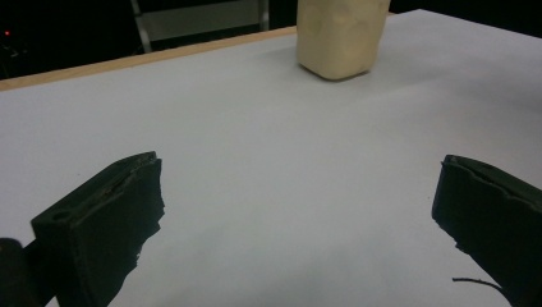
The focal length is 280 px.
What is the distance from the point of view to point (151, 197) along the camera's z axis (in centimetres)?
8.0

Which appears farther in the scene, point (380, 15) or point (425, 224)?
point (380, 15)

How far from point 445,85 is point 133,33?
1597 mm

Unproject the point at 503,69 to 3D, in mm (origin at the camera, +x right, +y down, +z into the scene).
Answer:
(307, -112, 365)

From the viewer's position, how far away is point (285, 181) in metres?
0.211

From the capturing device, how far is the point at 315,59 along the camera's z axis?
1.088 feet

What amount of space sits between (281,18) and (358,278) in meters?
2.205

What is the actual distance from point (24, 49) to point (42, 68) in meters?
0.116

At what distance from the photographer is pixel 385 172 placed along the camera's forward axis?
21.8 cm

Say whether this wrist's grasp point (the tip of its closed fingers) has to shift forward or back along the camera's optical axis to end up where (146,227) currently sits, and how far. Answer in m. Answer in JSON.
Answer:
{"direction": "back", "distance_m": 0.036}

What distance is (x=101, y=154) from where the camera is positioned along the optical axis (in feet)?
0.769

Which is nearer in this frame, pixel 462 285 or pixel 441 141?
pixel 462 285

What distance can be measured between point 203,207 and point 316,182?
0.275 ft

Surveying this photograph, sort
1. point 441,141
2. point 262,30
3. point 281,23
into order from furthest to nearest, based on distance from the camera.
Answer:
point 281,23, point 262,30, point 441,141

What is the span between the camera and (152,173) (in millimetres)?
81

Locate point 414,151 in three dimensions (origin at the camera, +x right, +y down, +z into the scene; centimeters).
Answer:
(12.3, -0.2, 23.7)

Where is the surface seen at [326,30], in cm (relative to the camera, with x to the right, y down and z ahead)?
(6.0, -13.4, 29.9)

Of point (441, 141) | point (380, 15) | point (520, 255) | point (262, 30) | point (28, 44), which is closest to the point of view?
point (520, 255)

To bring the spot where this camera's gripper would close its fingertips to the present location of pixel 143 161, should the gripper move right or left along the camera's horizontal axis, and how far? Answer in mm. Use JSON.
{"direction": "left", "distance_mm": 46}

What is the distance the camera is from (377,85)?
33.2 centimetres

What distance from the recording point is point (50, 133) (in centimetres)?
25.7

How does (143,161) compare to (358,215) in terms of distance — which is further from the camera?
(358,215)

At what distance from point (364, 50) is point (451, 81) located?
4.69 inches

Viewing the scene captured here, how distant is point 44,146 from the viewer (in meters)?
0.242

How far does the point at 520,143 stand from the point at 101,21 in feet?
5.400

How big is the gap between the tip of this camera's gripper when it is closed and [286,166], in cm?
10.9

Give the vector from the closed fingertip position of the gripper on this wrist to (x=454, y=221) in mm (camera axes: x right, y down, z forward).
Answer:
(45, 13, -32)
